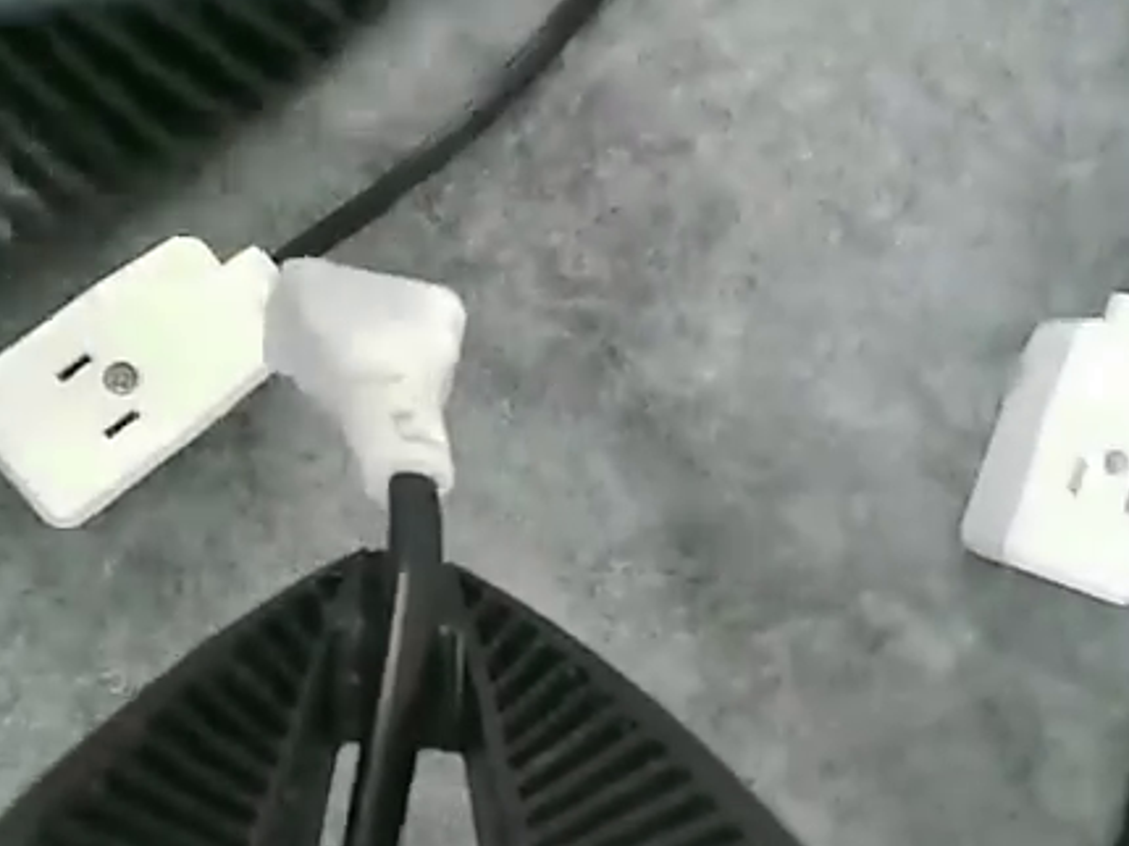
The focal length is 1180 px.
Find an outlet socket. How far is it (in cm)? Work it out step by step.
Location: (106, 405)
Endpoints: (82, 295), (188, 442)
Span in the image = √((188 - 82)² + (442 - 295)²) = 181 px
Actual span ≈ 3.0 cm
Distance from the camera = focal length · actual span / span in the image = 1180 · 3.0 / 181 = 19.6 cm
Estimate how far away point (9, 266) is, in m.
0.21
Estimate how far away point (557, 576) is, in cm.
22.9
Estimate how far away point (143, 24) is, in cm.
20.9
